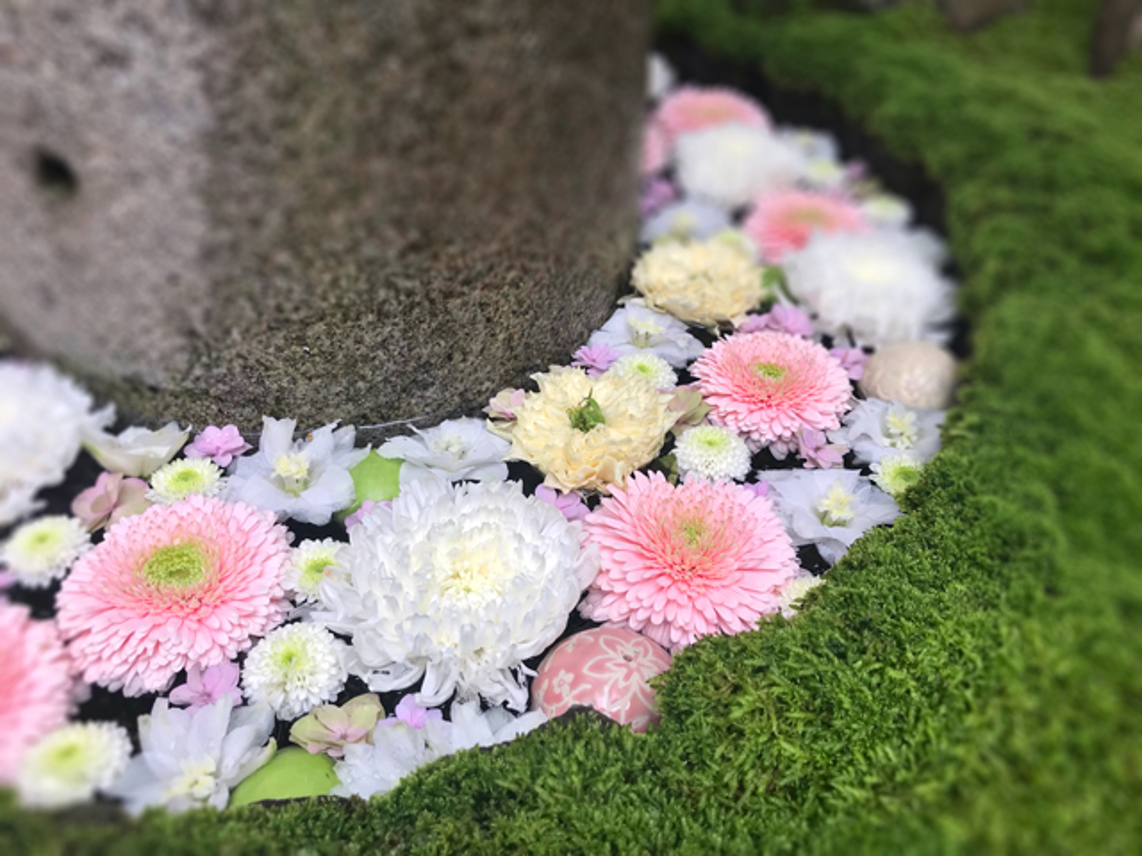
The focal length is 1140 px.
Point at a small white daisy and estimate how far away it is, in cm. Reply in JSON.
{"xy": [72, 764], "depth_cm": 42.0}
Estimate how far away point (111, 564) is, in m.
0.475
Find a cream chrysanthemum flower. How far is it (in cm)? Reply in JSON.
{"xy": [589, 428], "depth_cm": 54.3}
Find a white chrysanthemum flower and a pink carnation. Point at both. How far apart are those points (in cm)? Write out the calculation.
White chrysanthemum flower: at (457, 587), depth ≈ 48.8 cm
Pink carnation: at (173, 592), depth ≈ 47.6 cm
Gap in the image plane ≈ 11.7 cm
Depth gap = 48.8 − 47.6 = 1.2 cm
Straight-line distance = √(gap in the image plane² + depth gap²) = √(11.7² + 1.2²) = 11.8 cm
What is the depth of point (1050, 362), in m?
0.619
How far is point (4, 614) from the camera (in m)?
0.441
